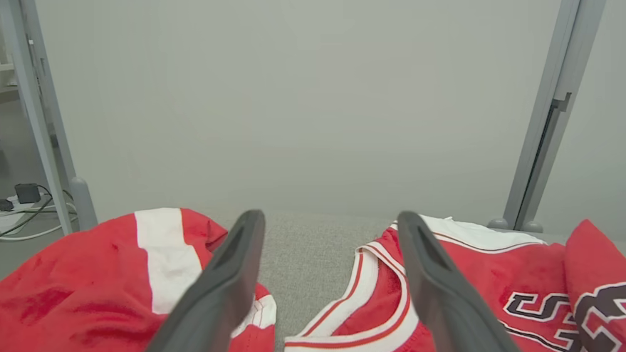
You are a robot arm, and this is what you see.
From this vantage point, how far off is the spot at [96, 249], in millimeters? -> 277 millimeters.
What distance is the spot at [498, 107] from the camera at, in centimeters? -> 62.0 centimeters.
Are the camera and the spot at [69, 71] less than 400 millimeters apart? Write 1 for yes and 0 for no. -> 0
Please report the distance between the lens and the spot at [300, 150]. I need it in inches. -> 28.8 inches.
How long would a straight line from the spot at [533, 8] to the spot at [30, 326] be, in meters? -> 0.741 meters.
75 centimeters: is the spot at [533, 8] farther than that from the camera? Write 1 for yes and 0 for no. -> 0
